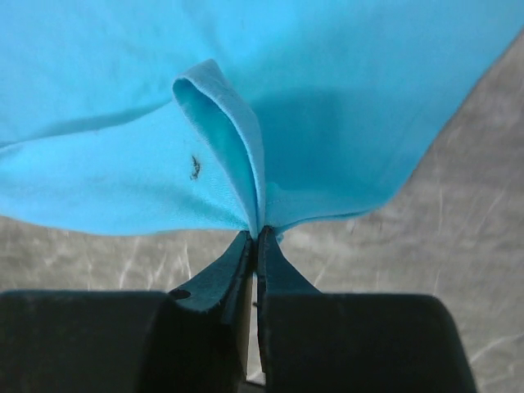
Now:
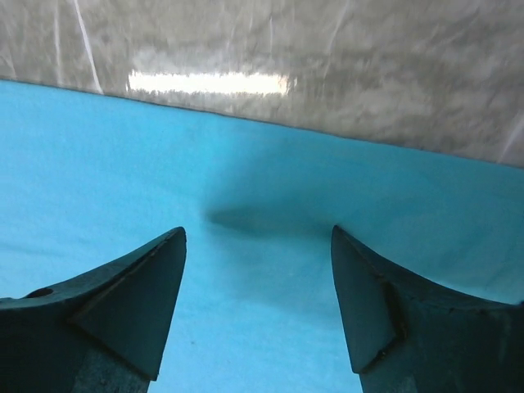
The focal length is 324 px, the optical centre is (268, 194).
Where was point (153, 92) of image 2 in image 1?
out of view
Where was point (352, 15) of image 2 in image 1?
out of view
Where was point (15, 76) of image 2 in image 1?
out of view
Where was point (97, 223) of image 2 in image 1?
out of view
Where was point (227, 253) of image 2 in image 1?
out of view
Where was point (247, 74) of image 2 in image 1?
out of view
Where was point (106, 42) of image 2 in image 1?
out of view
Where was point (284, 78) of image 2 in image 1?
out of view
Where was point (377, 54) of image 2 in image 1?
out of view
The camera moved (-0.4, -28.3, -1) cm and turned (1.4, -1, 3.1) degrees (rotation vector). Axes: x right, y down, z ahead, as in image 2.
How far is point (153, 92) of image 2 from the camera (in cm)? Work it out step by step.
In image 1: out of view, so can't triangulate
Depth by eye ≈ 14.8 cm
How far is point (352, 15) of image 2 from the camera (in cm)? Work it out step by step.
In image 1: out of view, so can't triangulate
Depth by eye ≈ 11.9 cm
